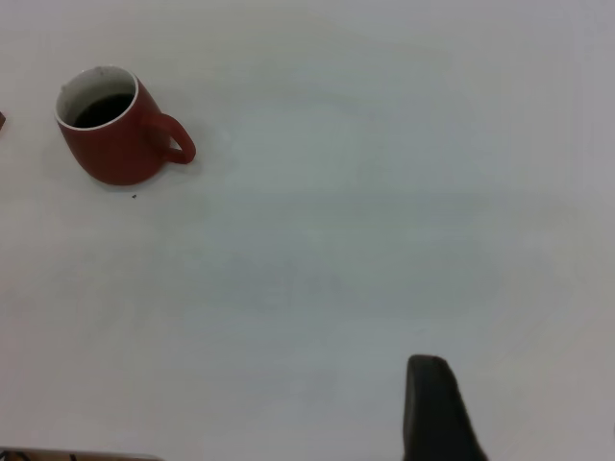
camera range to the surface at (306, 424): 0.461 metres.
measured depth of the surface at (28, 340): 0.514 metres.
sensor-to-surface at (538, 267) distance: 0.514 metres.
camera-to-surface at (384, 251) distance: 0.532 metres.
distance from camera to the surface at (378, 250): 0.533 metres.
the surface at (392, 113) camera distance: 0.612 metres.
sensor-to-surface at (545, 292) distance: 0.501 metres.
